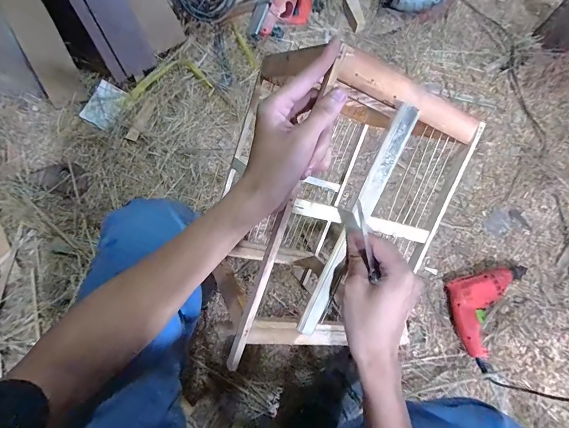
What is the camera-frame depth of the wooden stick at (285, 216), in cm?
32.0
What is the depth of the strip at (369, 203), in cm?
34.0
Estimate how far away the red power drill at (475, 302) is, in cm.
82.2
